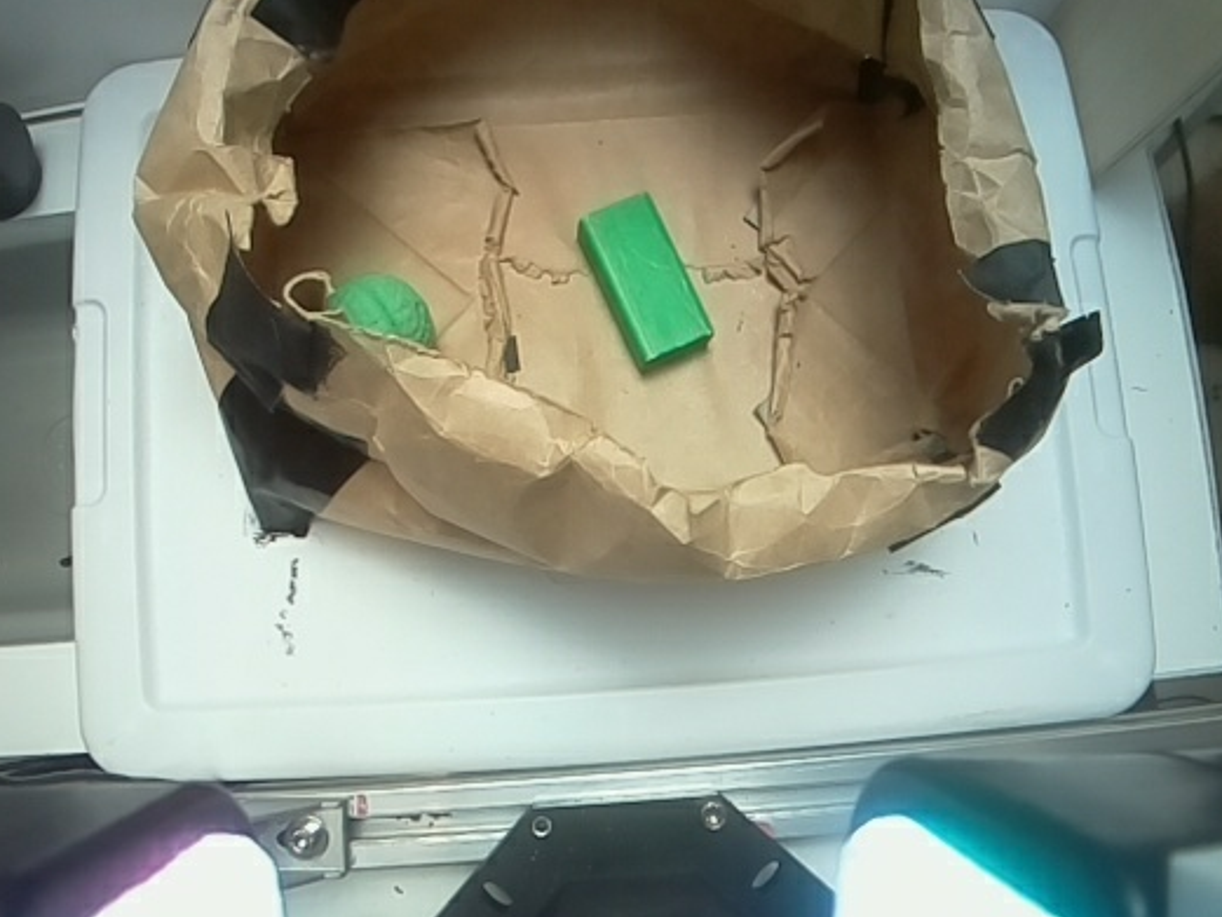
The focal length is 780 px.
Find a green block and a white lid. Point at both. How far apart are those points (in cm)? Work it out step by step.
Green block: pixel (646, 280), depth: about 28.7 cm
White lid: pixel (596, 650), depth: about 29.0 cm
Offset in the image plane: about 13.9 cm
Depth offset = 29.0 - 28.7 = 0.3 cm
Total distance = sqrt(offset in the image plane^2 + depth offset^2) = sqrt(13.9^2 + 0.3^2) = 13.9 cm
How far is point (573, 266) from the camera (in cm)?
29.7
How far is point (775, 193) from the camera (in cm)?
29.7
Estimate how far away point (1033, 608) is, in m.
0.29
